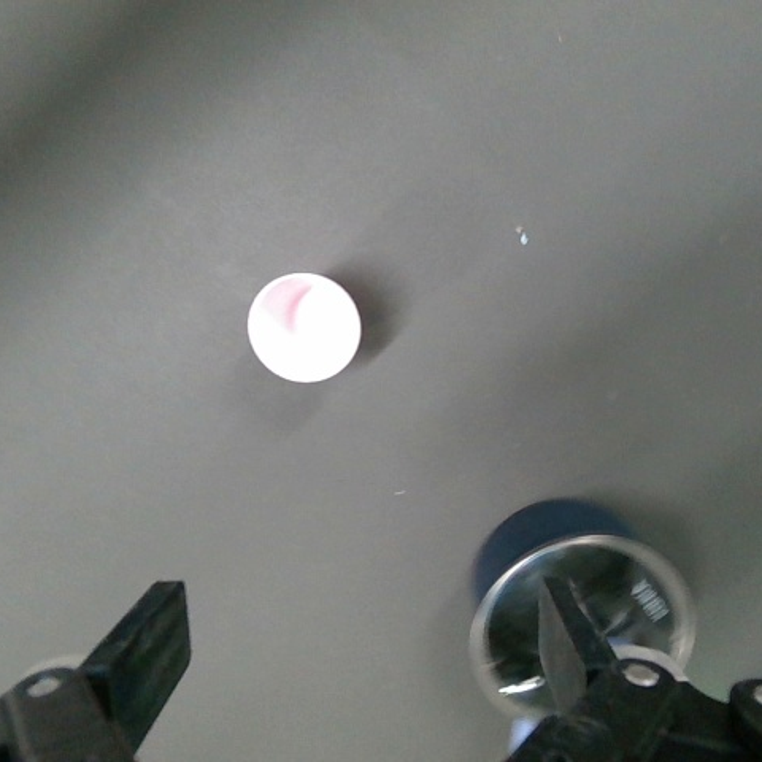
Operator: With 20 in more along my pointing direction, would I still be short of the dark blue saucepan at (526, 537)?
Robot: nope
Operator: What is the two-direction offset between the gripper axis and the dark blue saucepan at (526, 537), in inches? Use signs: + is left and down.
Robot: -4.2, 3.4
